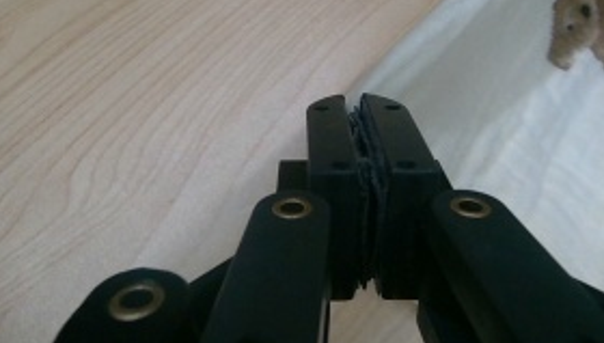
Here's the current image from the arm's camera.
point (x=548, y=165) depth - 16 centimetres
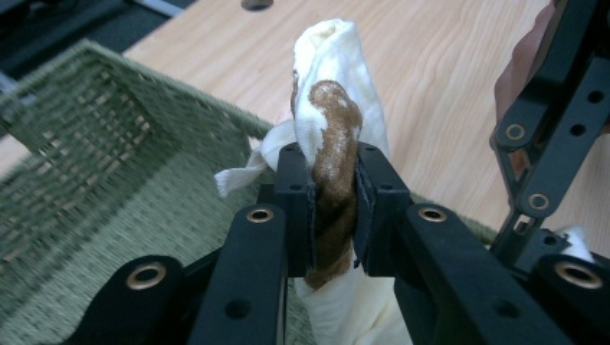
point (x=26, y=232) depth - 27 centimetres
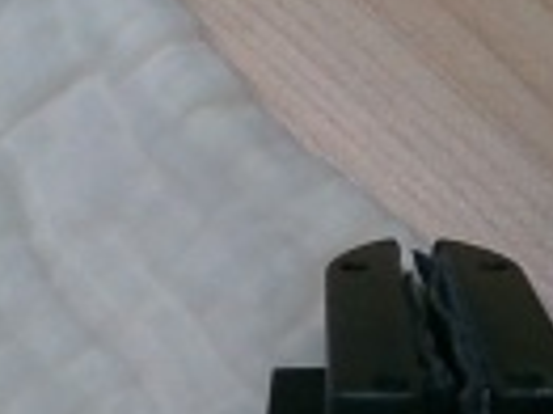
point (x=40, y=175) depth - 13 centimetres
